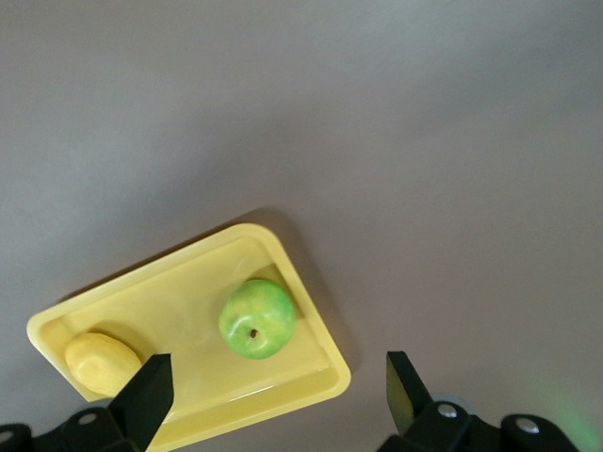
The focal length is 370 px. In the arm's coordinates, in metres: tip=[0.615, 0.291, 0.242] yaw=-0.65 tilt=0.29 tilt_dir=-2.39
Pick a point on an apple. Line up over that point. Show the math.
Apple: at (256, 320)
Going straight down, the gripper lands at: (301, 194)
Offset right in the image: about -0.044 m
Offset up in the image: about -0.112 m
Image right, in the arm's axes = (cos(yaw), sin(yaw)) = (cos(-0.65), sin(-0.65)) = (0.796, -0.605)
Image up, in the arm's axes = (-sin(yaw), cos(yaw)) = (0.605, 0.796)
Move = offset right * image right + offset up * image up = -0.044 * (0.796, -0.605) + (-0.112) * (0.605, 0.796) = (-0.103, -0.063) m
New position = tip + move = (0.615, 0.291) + (-0.103, -0.063) = (0.512, 0.228) m
Length of the move = sqrt((-0.103)^2 + (-0.063)^2) = 0.121 m
Lined up before the move (within 0.02 m)? 0.121 >= 0.02, so no
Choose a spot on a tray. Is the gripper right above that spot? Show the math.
Tray: at (160, 308)
Going straight down, the gripper lands at: (301, 194)
Offset right in the image: about -0.175 m
Offset up in the image: about -0.145 m
Image right, in the arm's axes = (cos(yaw), sin(yaw)) = (cos(-0.65), sin(-0.65)) = (0.796, -0.605)
Image up, in the arm's axes = (-sin(yaw), cos(yaw)) = (0.605, 0.796)
Move = offset right * image right + offset up * image up = -0.175 * (0.796, -0.605) + (-0.145) * (0.605, 0.796) = (-0.227, -0.010) m
New position = tip + move = (0.615, 0.291) + (-0.227, -0.010) = (0.388, 0.281) m
Length of the move = sqrt((-0.227)^2 + (-0.010)^2) = 0.227 m
Lined up (within 0.02 m)? 0.227 >= 0.02, so no
